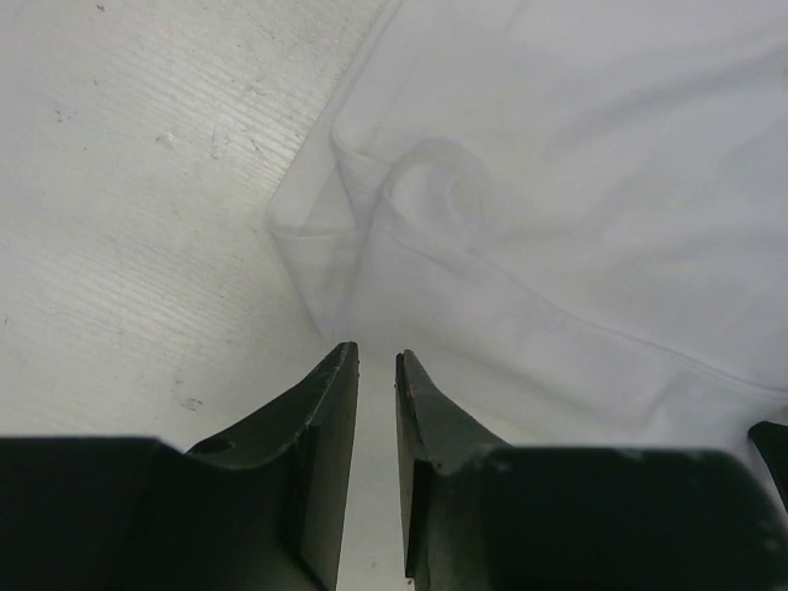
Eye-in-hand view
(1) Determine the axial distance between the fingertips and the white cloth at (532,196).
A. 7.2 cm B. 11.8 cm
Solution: B
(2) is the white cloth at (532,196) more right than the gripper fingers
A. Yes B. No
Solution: A
